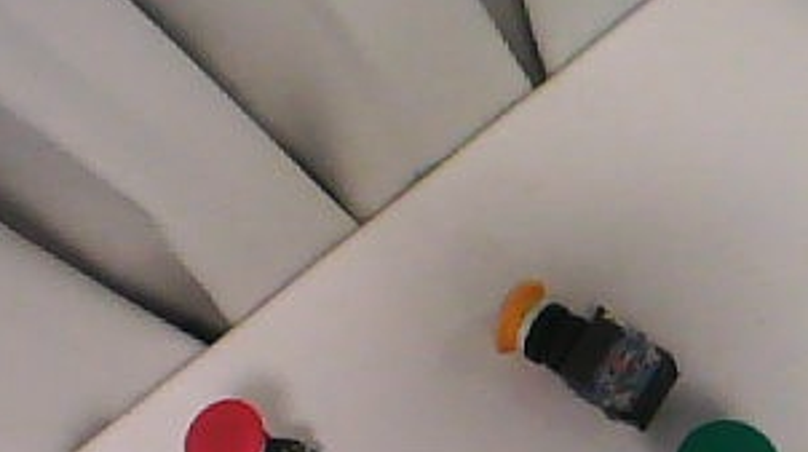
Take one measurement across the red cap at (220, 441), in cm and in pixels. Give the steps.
Physical span ≈ 3.8 cm
Opposite edges: (185, 441), (266, 441)
Apparent span = 266 − 185 = 81 px
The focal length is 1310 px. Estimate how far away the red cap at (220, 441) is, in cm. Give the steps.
Depth = focal length × physical span ÷ apparent span = 1310 × 3.8 ÷ 81 = 61.5 cm
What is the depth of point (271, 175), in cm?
61.6
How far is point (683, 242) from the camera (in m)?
0.62
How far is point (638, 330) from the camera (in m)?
0.58
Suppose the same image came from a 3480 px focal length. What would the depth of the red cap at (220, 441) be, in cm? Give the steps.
Depth = focal length × physical span ÷ apparent span = 3480 × 3.8 ÷ 81 = 163.3 cm
